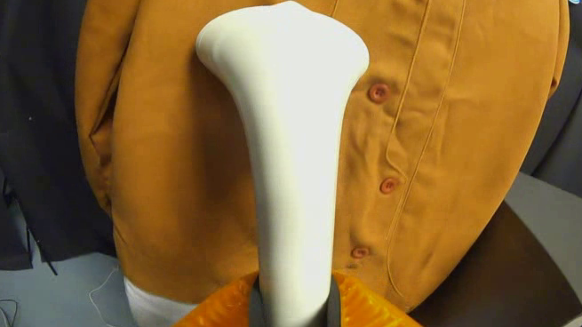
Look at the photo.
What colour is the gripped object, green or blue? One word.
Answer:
White
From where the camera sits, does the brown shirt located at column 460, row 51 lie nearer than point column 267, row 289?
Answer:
No
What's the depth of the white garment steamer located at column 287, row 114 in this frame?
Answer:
About 4.5 in
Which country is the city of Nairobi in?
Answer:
Nairobi is in Kenya.
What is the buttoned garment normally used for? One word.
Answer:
Wearing
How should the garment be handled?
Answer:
Hold the fabric gently and avoid pulling on the buttons.
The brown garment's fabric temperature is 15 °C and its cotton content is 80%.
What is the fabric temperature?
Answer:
15 °C
